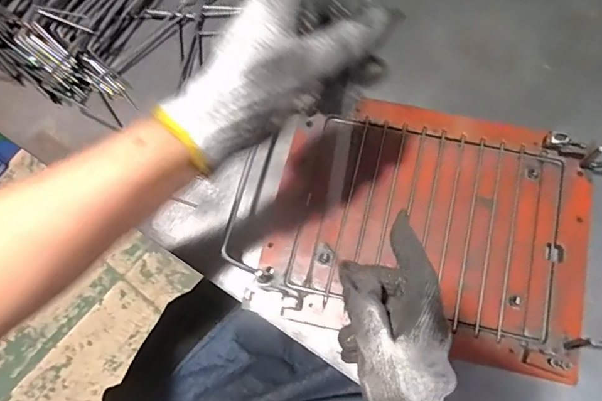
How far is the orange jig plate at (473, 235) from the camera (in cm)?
44.6
